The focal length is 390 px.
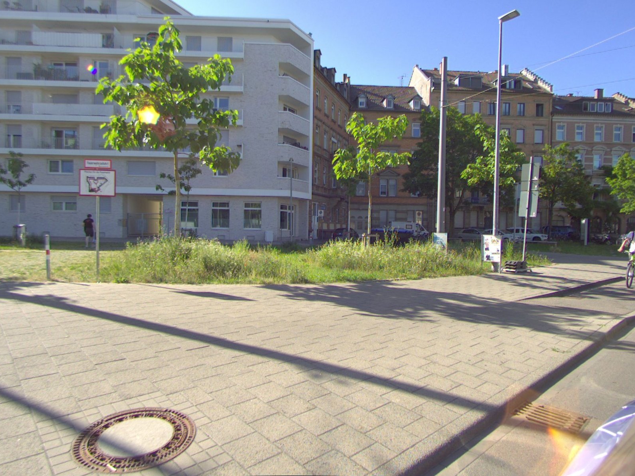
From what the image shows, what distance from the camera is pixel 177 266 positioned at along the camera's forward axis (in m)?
9.57

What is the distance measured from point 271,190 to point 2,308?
94.1 feet

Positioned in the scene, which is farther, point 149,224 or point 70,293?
point 149,224

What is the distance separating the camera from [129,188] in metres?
32.8

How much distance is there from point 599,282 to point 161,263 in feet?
41.8

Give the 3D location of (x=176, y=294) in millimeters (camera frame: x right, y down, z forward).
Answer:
(-2605, 1003, 7149)

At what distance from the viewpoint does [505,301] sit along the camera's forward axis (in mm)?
8349

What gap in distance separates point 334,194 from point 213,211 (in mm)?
13174

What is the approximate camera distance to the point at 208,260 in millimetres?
9779

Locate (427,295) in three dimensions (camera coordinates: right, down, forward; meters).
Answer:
(2.29, 1.15, 8.41)

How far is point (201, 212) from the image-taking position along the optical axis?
33.9 m

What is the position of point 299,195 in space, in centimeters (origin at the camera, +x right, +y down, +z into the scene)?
(-164, -367, 3547)

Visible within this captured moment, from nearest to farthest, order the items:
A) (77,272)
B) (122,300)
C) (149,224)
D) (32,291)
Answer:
(122,300) → (32,291) → (77,272) → (149,224)

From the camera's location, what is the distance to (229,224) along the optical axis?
34.1 m

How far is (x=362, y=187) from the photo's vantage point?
50.2 meters

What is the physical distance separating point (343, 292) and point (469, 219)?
4744cm

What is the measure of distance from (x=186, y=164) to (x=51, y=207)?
1794cm

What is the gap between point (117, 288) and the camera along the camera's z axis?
7.42m

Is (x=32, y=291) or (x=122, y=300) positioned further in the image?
(x=32, y=291)

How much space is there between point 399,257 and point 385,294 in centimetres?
475

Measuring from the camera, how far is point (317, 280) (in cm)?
954

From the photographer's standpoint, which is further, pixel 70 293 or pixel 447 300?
pixel 447 300

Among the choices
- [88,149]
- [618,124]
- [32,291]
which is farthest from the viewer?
[618,124]
